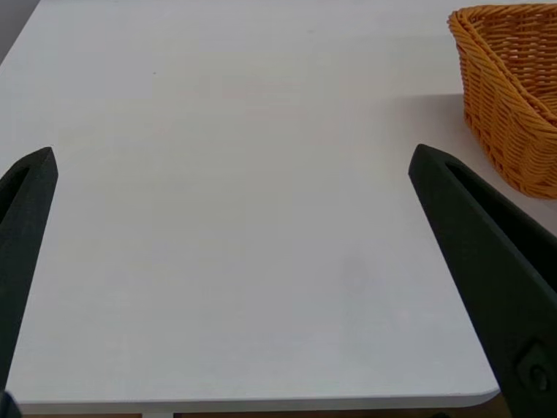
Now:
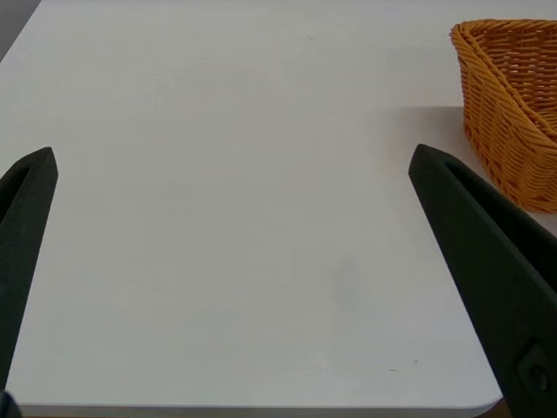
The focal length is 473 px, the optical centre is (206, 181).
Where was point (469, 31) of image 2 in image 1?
[467, 18]
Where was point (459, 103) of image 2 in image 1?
[459, 90]
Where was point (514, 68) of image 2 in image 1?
[514, 53]
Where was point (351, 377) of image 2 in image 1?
[356, 368]
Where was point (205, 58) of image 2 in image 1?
[204, 54]
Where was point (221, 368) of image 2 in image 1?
[227, 362]
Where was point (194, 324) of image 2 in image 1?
[199, 320]
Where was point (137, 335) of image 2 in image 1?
[142, 331]
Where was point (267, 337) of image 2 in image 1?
[271, 331]
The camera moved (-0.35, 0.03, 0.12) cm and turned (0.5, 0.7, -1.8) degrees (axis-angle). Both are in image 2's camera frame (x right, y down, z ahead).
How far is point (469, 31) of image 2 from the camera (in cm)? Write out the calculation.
In image 1: (467, 18)
Lens distortion: small
With the camera's turn undone = (467, 18) rotated by (-0.5, -0.7, 1.8) degrees = (464, 32)
Parallax in x = 464 - 469 = -5 px, too small to triangulate
Depth by eye ≈ 41.2 cm
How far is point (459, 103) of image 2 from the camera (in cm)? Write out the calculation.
In image 1: (459, 90)
Lens distortion: small
With the camera's turn undone = (459, 90) rotated by (-0.5, -0.7, 1.8) degrees = (454, 103)
Parallax in x = 454 - 459 = -5 px, too small to triangulate
Depth by eye ≈ 48.2 cm
